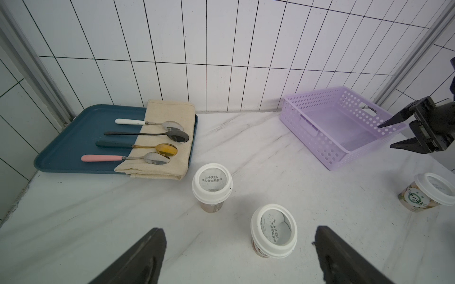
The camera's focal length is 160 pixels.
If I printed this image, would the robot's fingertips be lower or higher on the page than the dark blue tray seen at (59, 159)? lower
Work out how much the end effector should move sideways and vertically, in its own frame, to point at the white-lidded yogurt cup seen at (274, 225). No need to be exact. 6 cm right / 13 cm down
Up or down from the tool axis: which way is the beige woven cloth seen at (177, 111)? down
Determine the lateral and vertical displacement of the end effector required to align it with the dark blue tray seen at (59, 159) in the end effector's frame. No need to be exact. 38 cm left / 10 cm down
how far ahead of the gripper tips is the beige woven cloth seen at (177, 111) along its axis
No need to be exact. 39 cm
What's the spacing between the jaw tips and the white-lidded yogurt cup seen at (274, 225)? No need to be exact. 18 cm
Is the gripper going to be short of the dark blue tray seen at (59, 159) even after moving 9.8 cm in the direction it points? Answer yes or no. yes
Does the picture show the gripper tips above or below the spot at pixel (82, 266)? above
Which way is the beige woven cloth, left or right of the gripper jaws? left
